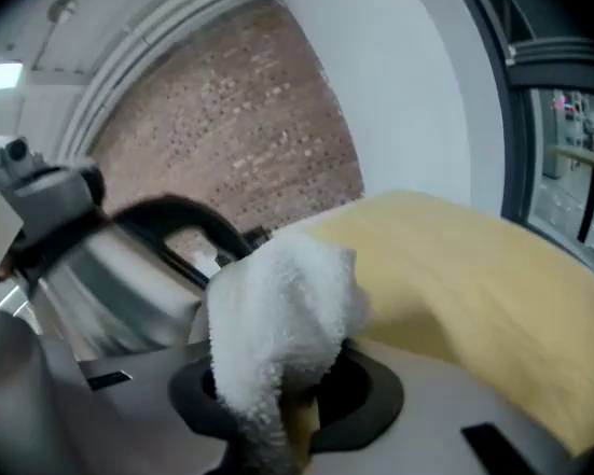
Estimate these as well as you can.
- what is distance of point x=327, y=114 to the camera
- 3.9 feet
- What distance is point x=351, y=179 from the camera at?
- 4.8 feet
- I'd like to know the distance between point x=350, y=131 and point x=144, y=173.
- 6.9 feet
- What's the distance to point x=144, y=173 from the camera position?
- 4.3 feet
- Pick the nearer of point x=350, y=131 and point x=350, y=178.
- Point x=350, y=131
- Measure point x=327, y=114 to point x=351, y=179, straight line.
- 2.0 feet
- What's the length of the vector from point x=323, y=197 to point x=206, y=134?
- 4.1 feet
